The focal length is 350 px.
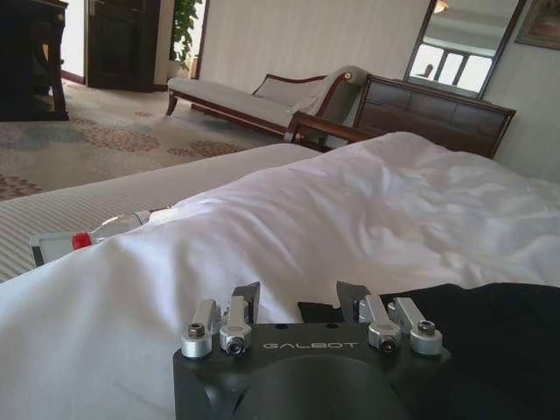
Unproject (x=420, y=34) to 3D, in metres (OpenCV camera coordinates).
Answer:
(1.204, -1.568, 2.967)

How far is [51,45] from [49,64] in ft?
0.423

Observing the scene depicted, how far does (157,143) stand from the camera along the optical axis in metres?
2.580

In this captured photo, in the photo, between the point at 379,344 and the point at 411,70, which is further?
the point at 411,70

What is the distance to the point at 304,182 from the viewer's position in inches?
17.01

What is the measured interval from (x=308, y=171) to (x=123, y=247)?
0.335m

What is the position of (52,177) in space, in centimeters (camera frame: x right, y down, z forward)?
(-112.7, -18.7, 168.4)

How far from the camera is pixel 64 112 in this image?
2.516m

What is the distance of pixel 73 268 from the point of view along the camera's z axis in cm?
19.6

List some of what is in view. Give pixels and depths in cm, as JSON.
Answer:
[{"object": "bottle", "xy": [88, 237], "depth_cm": 48.9}]

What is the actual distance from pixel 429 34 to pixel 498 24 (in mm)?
511

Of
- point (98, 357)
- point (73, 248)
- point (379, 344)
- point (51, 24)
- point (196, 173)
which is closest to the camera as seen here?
point (379, 344)

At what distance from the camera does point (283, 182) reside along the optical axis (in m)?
0.404

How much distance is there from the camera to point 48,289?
0.178 metres

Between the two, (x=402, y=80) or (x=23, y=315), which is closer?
(x=23, y=315)

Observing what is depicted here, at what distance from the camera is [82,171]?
1.828m

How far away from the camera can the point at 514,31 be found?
8.934 feet

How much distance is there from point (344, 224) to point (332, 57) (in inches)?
132.80
